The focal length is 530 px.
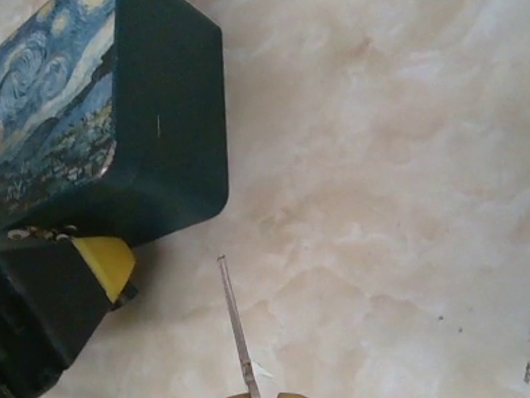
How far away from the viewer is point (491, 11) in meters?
0.213

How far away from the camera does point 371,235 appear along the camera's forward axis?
0.219 m

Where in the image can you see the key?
(241, 334)

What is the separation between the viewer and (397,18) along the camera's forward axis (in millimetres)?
241

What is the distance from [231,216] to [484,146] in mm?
126

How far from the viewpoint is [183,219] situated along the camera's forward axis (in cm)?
27.7

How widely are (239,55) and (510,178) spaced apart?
6.59 inches

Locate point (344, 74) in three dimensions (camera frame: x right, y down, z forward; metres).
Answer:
(0.037, -0.058, 0.251)

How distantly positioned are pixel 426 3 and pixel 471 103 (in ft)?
0.179

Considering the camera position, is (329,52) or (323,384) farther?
(329,52)

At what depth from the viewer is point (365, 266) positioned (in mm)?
217

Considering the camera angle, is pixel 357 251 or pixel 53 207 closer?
pixel 357 251

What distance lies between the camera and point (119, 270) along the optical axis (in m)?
0.262

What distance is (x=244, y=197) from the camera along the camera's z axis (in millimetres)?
269

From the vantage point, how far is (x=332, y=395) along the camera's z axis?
20.9 centimetres

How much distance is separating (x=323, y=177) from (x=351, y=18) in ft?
0.261

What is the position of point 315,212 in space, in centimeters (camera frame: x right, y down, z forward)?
(2.3, 0.6, 23.9)

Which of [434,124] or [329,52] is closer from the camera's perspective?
[434,124]
